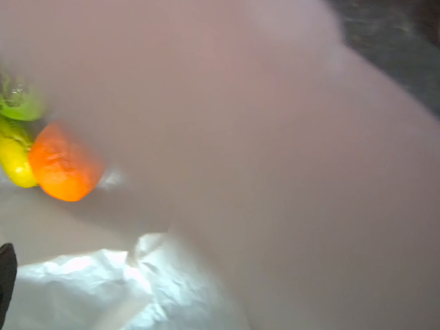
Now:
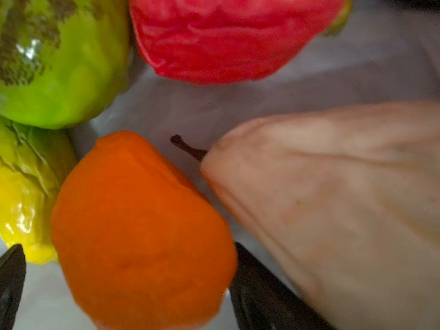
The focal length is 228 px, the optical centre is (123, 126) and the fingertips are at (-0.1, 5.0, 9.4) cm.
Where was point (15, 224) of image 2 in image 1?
[11, 163]
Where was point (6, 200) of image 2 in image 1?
[7, 152]
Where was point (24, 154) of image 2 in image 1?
[15, 131]
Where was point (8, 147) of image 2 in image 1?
[7, 128]
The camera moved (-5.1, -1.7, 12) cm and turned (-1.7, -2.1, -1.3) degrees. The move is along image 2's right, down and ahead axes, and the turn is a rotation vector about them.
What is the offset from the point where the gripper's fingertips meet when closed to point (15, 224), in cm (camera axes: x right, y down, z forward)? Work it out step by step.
In image 1: (11, 163)
Lens distortion: small
With the camera's turn undone = (11, 163) rotated by (1.7, 2.1, 1.3) degrees = (21, 153)
Parallax in y = 153 - 224 = -71 px
Pixels from centre = 153 - 126 = 27 px
Depth = (focal length * move down - pixels from centre * move ahead) / parallax = (228 * (-1.7) - 27 * 12) / (-71) = (-387.6 - 324) / (-71) = -711.6 / (-71) = 10.0 cm
Right of the camera ~ -4.8 cm
Down from the camera ~ 4.0 cm
From the fingertips = (right, down, depth) - fingertips = (-4.8, 4.0, 10.0) - (-0.1, 5.0, 9.4) = (-4.7, -1.0, 0.6) cm
Would closing now pinch that exact spot? maybe
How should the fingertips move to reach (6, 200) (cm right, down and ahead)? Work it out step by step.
In image 1: (7, 152)
Lens distortion: small
With the camera's turn undone = (7, 152) rotated by (1.7, 2.1, 1.3) degrees = (17, 142)
Parallax in y = 142 - 200 = -58 px
Pixels from centre = 142 - 126 = 16 px
Depth = (focal length * move down - pixels from centre * move ahead) / parallax = (228 * (-1.7) - 16 * 12) / (-58) = (-387.6 - 192) / (-58) = -579.6 / (-58) = 10.0 cm
Right of the camera ~ -5.1 cm
Down from the camera ~ 3.0 cm
From the fingertips = (right, down, depth) - fingertips = (-5.1, 3.0, 10.0) - (-0.1, 5.0, 9.4) = (-5.0, -2.0, 0.6) cm
Would closing now pinch that exact spot? no
